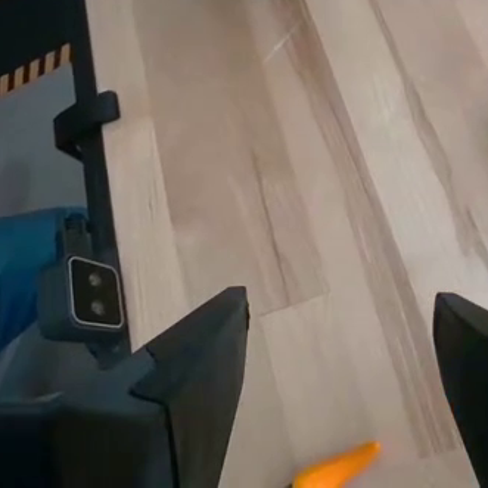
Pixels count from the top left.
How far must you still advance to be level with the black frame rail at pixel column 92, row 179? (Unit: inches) 10.1
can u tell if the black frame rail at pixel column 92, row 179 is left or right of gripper left
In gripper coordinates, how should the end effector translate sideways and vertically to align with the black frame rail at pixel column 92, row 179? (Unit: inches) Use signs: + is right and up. (-6.7, -1.5)
